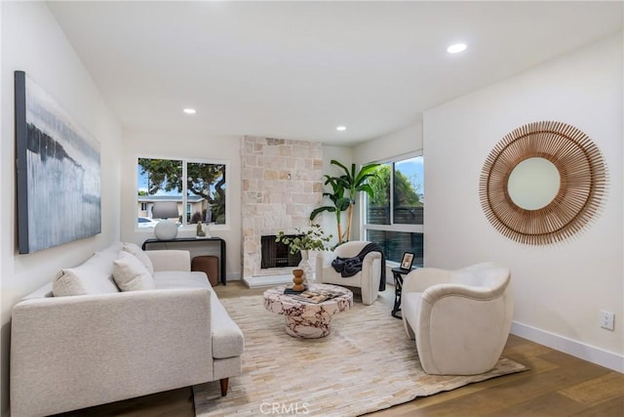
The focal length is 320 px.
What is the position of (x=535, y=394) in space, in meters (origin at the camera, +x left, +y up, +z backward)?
(-1.47, -1.21, -2.12)

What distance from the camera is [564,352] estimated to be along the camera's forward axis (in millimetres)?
2719

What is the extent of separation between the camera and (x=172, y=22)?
2221 mm

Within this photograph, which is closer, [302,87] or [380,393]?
[380,393]

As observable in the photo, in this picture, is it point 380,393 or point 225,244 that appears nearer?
point 380,393

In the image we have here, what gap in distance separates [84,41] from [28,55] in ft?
2.51

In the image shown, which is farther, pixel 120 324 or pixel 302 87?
pixel 302 87

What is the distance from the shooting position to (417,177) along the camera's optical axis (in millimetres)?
4984

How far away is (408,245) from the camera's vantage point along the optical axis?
5.11 meters

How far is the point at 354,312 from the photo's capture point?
12.5ft

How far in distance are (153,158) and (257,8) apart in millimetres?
3941

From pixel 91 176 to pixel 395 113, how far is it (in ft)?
11.7

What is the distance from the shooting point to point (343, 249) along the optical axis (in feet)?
15.6

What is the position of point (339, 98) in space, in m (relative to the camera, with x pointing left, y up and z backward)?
(-0.32, 1.26, -3.71)

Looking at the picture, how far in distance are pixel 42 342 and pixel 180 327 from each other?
63 centimetres

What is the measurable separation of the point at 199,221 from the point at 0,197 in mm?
4086

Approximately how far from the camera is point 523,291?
3070mm

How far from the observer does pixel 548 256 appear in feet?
9.37

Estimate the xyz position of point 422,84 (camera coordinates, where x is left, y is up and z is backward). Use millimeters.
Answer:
(-1134, 1269, -3316)

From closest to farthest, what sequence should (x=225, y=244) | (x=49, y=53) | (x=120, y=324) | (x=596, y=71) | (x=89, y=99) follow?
(x=120, y=324)
(x=49, y=53)
(x=596, y=71)
(x=89, y=99)
(x=225, y=244)

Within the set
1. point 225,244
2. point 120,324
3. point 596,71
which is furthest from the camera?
point 225,244

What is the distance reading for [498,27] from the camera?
2.29 meters

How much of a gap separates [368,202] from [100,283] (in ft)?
16.0
